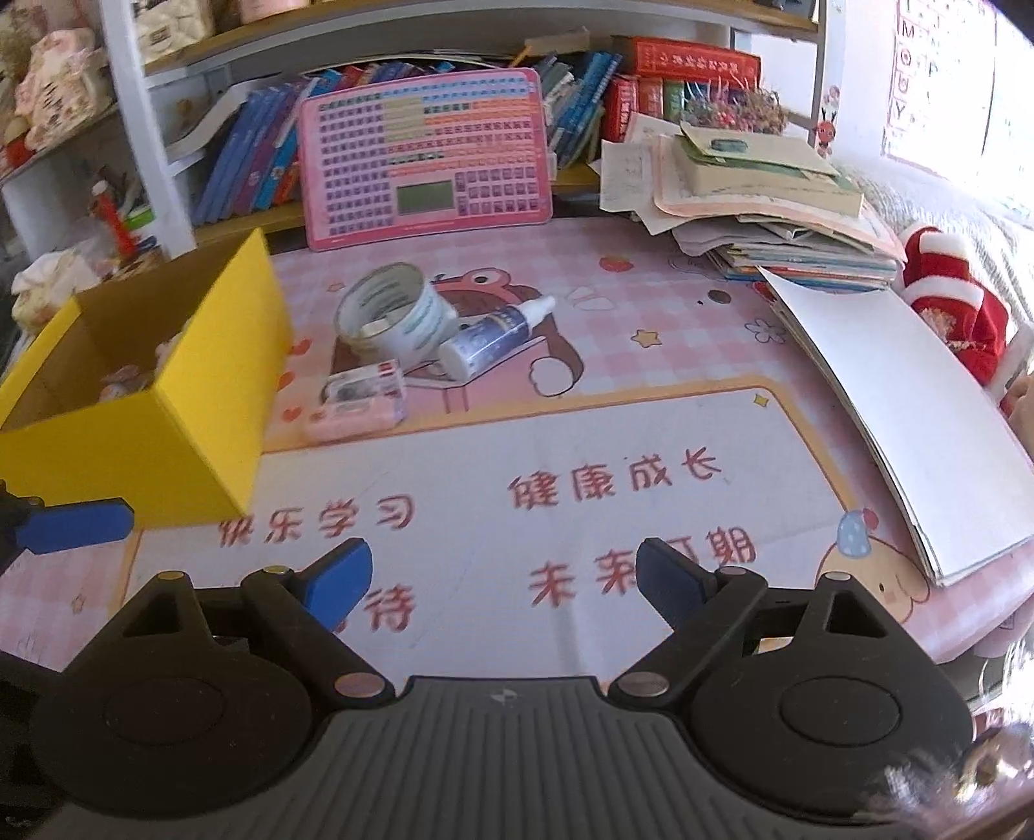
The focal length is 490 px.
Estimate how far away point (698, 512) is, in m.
0.28
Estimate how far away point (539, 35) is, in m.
0.58
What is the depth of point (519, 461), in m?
0.32
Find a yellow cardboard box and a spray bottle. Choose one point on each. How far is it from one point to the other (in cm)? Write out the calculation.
Yellow cardboard box: pixel (178, 447), depth: about 23.5 cm
Spray bottle: pixel (475, 348), depth: about 35.6 cm
Offset across the image: about 18.2 cm
Depth offset = 35.6 - 23.5 = 12.1 cm
Distance = sqrt(offset across the image^2 + depth offset^2) = sqrt(18.2^2 + 12.1^2) = 21.9 cm
